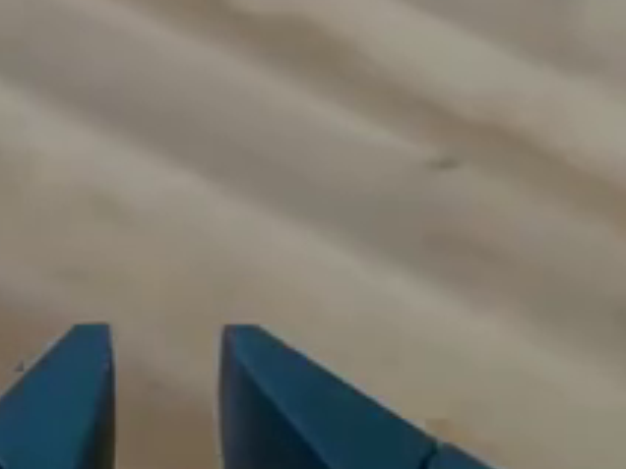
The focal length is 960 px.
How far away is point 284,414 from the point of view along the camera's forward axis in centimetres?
8.4

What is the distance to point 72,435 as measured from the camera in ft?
0.24

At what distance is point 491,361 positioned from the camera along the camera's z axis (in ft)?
0.99

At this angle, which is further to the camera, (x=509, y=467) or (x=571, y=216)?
(x=571, y=216)

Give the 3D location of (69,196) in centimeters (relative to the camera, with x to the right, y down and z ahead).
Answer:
(-7.2, -1.1, 27.8)

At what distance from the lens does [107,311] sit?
0.27 metres

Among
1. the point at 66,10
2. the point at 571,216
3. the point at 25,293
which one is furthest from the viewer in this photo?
the point at 571,216

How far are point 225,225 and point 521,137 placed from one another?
101 mm

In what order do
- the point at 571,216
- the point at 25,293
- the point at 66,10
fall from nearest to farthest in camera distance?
the point at 25,293 → the point at 66,10 → the point at 571,216

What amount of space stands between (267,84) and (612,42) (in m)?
0.12

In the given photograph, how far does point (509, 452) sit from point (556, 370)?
2.9 cm

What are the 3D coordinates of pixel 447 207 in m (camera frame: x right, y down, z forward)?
(0.039, -0.008, 0.311)

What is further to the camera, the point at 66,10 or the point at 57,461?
the point at 66,10

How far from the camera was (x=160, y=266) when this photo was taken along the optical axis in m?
0.28

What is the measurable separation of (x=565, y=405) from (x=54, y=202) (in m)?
0.16

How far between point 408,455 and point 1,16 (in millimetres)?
249

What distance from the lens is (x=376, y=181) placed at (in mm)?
307

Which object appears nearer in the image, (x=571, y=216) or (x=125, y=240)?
(x=125, y=240)

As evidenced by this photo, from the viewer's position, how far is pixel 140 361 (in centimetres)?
27.1

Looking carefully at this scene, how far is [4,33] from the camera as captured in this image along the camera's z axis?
285mm

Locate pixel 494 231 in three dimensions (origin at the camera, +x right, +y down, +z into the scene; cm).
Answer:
(5.3, -0.1, 31.3)

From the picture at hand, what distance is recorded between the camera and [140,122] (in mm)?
290

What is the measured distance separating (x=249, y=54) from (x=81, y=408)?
0.781 feet
